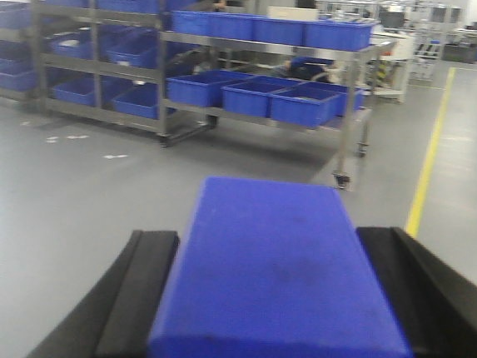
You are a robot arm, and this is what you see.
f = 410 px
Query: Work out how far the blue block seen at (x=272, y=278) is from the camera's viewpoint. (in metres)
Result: 0.086 metres from the camera.
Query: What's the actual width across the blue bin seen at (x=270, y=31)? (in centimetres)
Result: I'd say 15.0 centimetres.
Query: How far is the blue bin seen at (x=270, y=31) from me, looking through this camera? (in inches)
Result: Estimated at 102.3 inches.
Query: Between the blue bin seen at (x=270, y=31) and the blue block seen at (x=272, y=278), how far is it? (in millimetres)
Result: About 2620 millimetres, straight-line.
